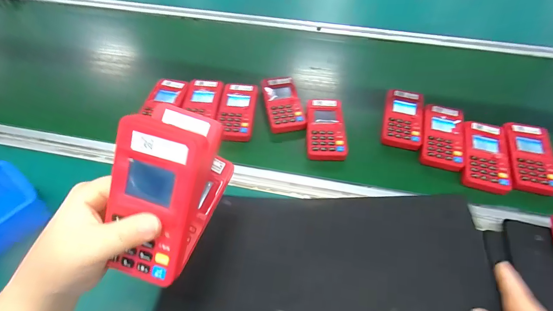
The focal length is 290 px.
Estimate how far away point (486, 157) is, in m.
0.445
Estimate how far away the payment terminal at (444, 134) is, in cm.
48.0
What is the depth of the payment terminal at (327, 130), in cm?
49.0
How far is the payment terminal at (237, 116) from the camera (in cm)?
50.9
